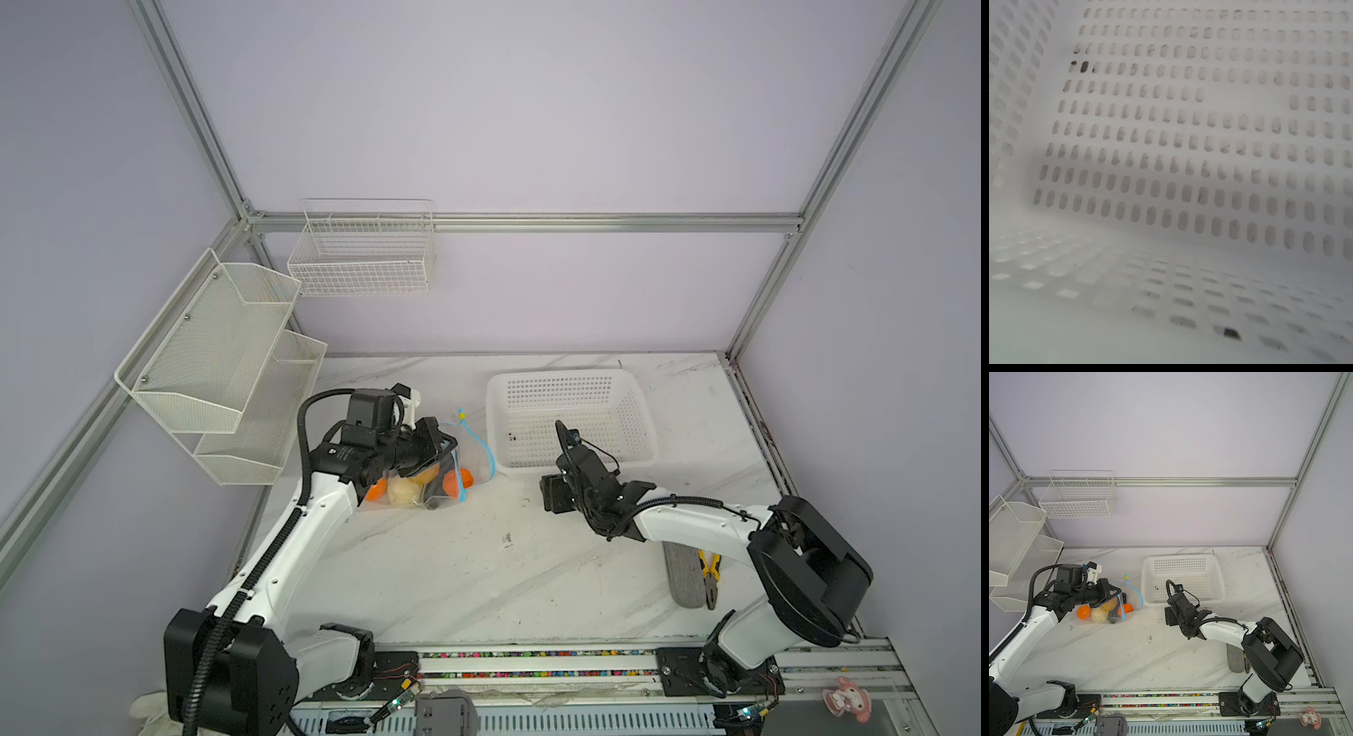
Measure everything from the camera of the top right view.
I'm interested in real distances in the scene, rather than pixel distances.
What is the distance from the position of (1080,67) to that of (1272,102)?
5.30 inches

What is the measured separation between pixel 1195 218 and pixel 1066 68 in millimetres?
139

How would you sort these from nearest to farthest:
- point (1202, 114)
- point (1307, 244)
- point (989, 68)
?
point (989, 68) < point (1307, 244) < point (1202, 114)

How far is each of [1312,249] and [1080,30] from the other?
21.0 centimetres

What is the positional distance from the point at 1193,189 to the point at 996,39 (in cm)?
14.0

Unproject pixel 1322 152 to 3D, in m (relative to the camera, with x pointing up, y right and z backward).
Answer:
(0.016, 0.087, -0.175)

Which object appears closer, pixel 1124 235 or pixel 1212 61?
pixel 1124 235

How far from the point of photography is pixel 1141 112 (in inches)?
7.27

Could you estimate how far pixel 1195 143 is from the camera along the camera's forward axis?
0.581ft

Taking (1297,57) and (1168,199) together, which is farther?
(1297,57)

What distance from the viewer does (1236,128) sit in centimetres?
18.0

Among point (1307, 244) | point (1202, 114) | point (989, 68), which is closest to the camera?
point (989, 68)

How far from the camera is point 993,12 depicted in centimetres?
13.5

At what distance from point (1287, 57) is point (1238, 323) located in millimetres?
171

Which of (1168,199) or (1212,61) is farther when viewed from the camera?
(1212,61)

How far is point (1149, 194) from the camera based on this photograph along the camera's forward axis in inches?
6.63

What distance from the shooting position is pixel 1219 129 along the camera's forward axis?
180 millimetres

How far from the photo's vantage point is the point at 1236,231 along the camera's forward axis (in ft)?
0.533

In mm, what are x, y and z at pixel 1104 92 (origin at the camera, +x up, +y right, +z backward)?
(60, -48, -188)

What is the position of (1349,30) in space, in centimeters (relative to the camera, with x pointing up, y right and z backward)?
(9.3, 11.4, -19.9)

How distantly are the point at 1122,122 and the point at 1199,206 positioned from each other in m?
0.074

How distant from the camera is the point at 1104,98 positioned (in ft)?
0.614

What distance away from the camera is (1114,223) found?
16.3 cm
